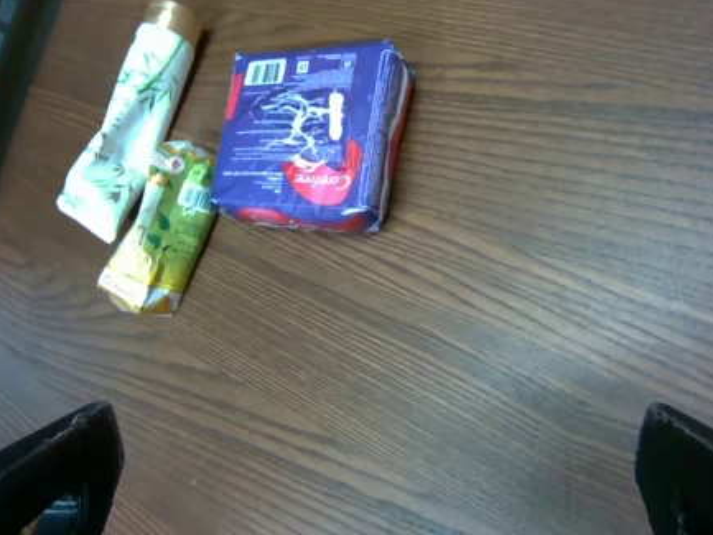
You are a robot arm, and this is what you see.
Which side should I shove the gold cap at (170, 15) from, left or right, so it slides out of the frame across the closer side edge?
A. right
B. left

A.

To keep the packet at (147, 272) in view, which half of the photo should you cover, the left or right?
A. left
B. right

B.

